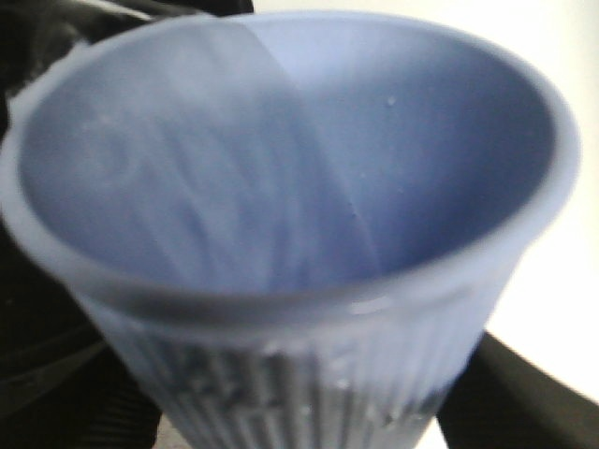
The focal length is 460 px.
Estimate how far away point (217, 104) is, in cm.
10.7
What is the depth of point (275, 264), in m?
0.135
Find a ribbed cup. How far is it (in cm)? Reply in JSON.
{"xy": [291, 215], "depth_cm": 12.8}
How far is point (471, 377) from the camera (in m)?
0.089
